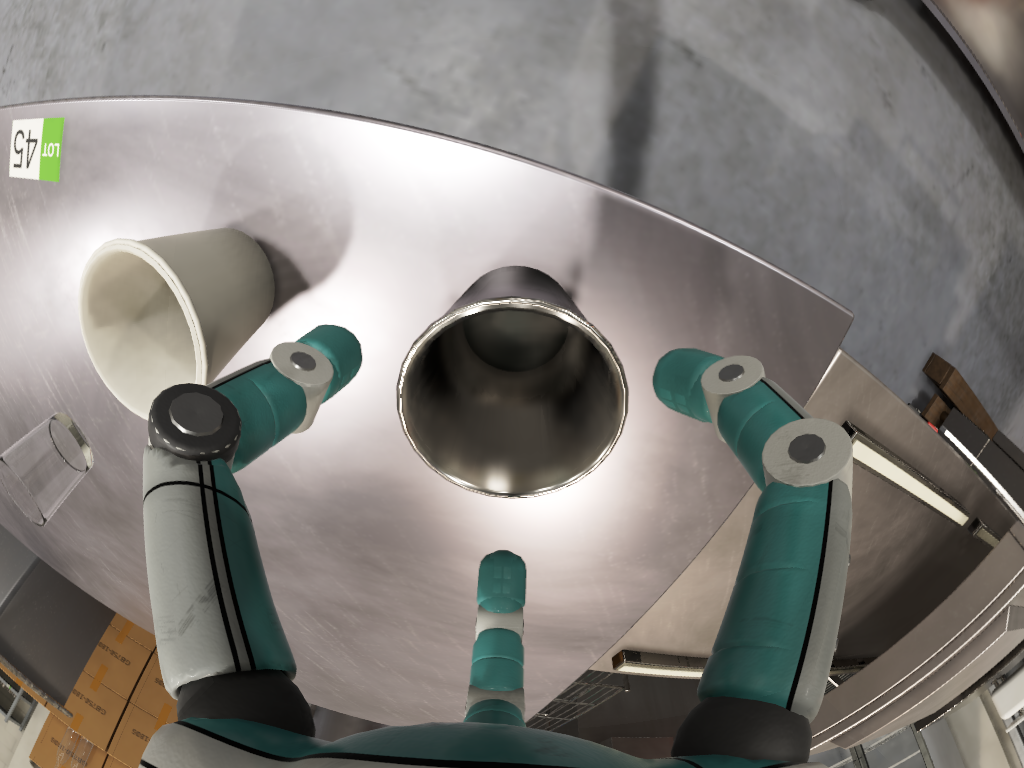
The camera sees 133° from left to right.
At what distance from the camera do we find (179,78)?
2.671 feet

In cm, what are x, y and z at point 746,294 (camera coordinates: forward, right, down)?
(22.0, 13.1, -5.0)

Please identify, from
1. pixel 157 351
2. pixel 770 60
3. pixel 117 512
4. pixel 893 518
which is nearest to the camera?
pixel 157 351

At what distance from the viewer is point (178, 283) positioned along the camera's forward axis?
137 millimetres

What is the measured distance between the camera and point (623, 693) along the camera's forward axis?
1.818 m

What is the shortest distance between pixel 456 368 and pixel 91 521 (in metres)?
0.557

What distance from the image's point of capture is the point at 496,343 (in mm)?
235

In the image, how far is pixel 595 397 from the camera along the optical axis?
6.99 inches

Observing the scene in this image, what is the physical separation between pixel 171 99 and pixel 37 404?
0.380 metres

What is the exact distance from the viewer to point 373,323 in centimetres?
23.5

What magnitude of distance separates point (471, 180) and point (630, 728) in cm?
236.8

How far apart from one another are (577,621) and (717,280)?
1.047ft

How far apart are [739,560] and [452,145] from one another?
0.578 metres

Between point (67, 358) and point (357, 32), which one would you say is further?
point (357, 32)

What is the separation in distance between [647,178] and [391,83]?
0.682 meters

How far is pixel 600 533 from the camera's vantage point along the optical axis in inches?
12.11

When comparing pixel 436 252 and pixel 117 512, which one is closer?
pixel 436 252

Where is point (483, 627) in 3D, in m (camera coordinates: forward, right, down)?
(0.136, -0.010, 0.084)

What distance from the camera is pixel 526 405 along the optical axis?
21.7 centimetres

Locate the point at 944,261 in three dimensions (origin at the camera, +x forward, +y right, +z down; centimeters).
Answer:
(99.4, 155.3, -44.0)

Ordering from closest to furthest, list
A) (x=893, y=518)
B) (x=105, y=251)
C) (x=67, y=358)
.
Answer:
(x=105, y=251)
(x=67, y=358)
(x=893, y=518)

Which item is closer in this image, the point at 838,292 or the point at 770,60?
the point at 770,60

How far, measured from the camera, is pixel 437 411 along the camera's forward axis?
18.1 cm
